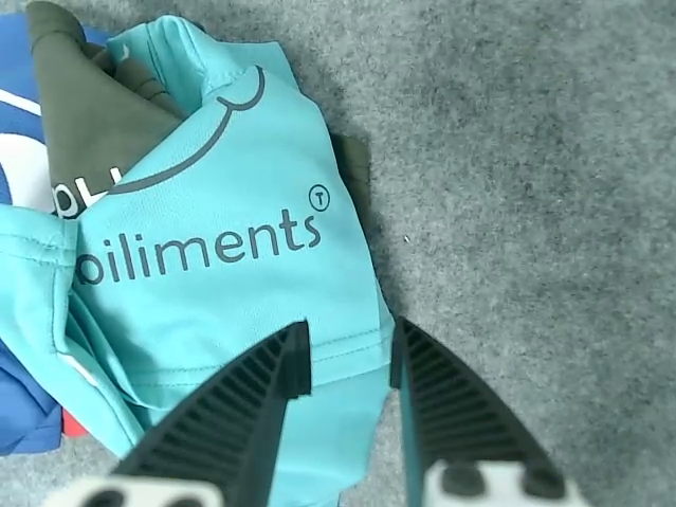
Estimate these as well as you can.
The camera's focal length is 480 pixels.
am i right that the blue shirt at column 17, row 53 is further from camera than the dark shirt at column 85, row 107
yes
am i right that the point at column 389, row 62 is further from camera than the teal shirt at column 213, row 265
yes
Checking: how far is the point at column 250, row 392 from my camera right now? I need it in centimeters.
10.2 cm
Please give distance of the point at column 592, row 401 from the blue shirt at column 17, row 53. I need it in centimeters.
32.0 cm
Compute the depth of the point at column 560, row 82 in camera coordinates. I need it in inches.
9.1 in
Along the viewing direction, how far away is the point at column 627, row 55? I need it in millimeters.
226 mm
